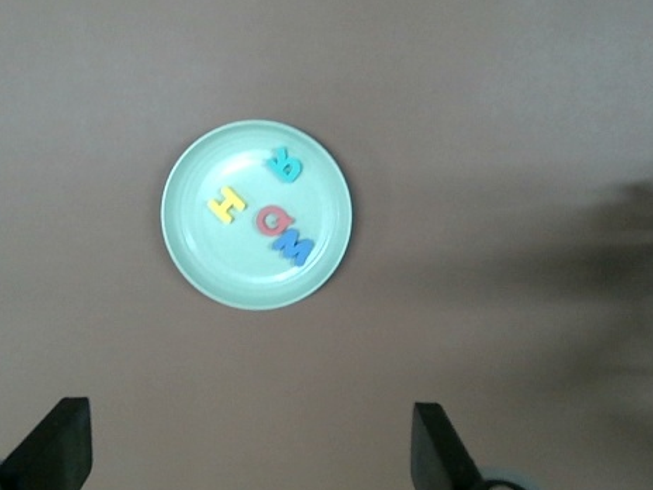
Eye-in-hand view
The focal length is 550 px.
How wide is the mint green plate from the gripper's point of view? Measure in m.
Approx. 0.200 m.

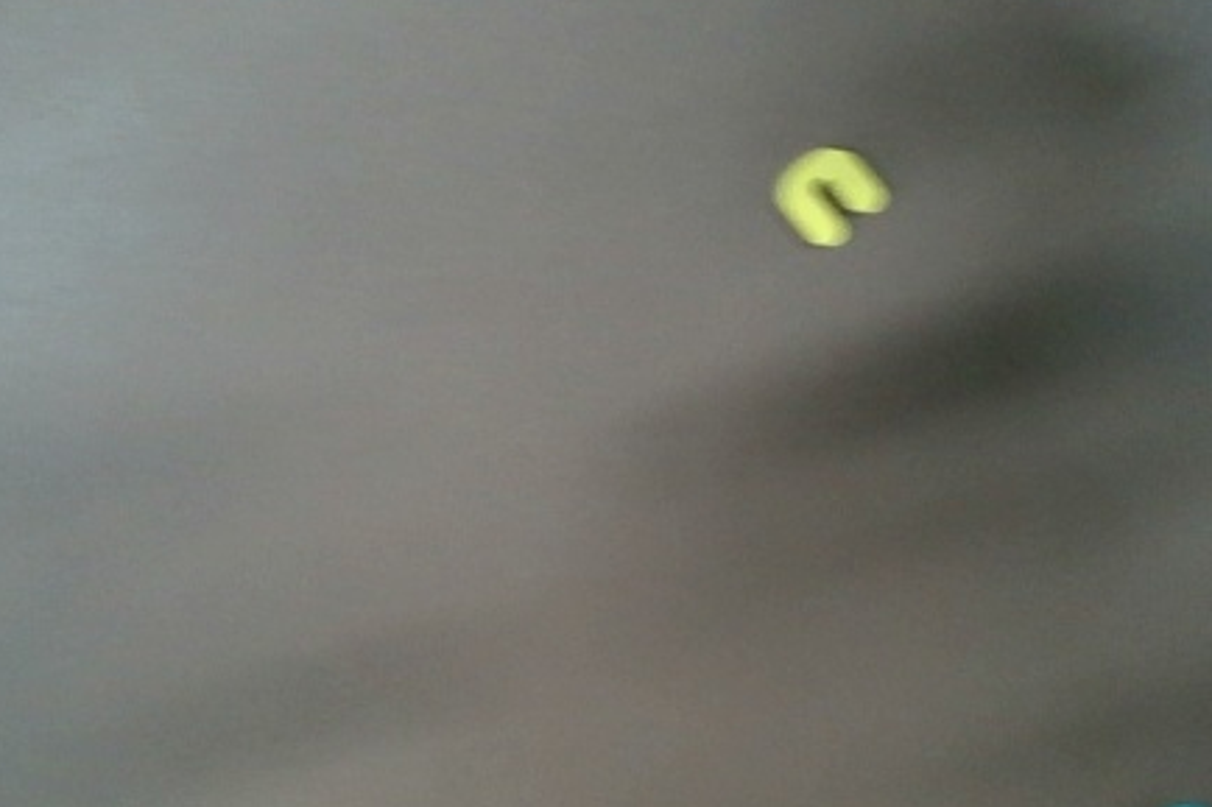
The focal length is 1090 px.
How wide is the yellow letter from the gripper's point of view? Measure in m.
Approx. 0.028 m.

